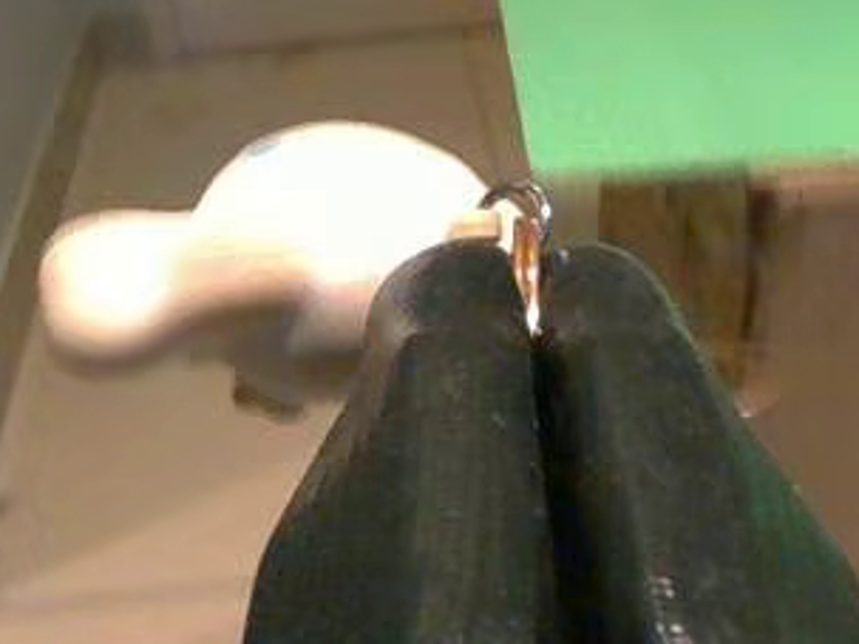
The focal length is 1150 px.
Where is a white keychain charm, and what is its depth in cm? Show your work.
Pixel: (253, 245)
Opposite edges: (74, 362), (483, 187)
Size in the image = √((483 − 74)² + (362 − 187)²) = 445 px
True size ≈ 4.3 cm
Depth = focal length × true size / size in the image = 1150 × 4.3 / 445 = 11.1 cm
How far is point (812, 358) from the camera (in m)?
0.56
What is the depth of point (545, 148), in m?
0.56
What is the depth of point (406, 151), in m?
0.12
